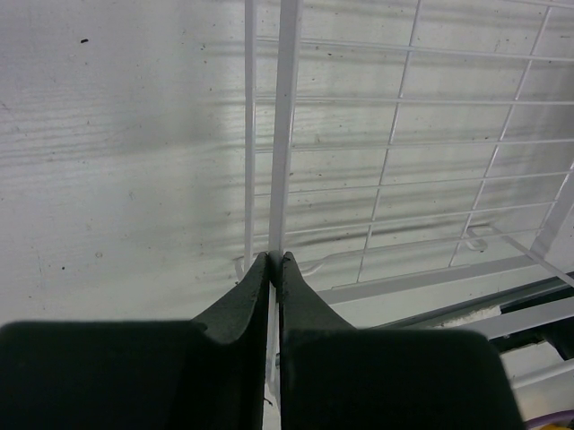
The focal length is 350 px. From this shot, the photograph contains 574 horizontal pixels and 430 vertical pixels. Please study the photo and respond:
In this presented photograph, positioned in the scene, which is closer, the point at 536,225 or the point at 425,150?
the point at 425,150

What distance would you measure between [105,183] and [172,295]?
98mm

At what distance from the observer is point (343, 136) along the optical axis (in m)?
0.236

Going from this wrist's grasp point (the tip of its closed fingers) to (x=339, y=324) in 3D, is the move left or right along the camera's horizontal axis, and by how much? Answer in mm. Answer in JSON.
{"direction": "right", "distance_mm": 19}

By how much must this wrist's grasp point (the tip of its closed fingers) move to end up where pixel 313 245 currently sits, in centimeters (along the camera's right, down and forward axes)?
(2.4, -0.3, 12.9)

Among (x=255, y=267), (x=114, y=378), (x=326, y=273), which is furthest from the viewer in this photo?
(x=326, y=273)

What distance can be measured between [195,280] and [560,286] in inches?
18.48

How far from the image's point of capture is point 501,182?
31.5 centimetres

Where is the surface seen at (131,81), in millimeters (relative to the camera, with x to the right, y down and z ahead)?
(-83, -70, 179)

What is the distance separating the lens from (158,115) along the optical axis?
0.628ft

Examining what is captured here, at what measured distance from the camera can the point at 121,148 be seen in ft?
0.636

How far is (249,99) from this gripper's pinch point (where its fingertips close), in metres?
0.110

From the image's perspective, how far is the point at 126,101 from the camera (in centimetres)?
18.3

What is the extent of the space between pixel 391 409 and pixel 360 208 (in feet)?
0.818

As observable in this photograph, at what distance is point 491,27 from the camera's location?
0.755 ft

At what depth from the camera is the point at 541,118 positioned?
28.8 cm

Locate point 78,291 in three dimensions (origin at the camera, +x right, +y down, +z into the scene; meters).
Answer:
(-0.143, 0.049, 0.230)

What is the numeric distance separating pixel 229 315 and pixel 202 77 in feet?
0.484

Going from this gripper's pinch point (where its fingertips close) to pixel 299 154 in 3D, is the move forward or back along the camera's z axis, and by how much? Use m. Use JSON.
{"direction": "forward", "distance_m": 0.084}

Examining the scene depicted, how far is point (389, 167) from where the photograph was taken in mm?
262

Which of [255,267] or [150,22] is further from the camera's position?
[150,22]

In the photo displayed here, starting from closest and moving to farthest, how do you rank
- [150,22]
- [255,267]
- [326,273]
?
[255,267] → [150,22] → [326,273]

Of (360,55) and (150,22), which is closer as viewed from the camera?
(150,22)

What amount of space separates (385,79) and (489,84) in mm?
90

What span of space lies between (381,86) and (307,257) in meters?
0.138

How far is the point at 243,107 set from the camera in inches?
8.04

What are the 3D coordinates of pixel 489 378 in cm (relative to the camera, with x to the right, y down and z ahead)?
(1.8, 1.5, 3.2)
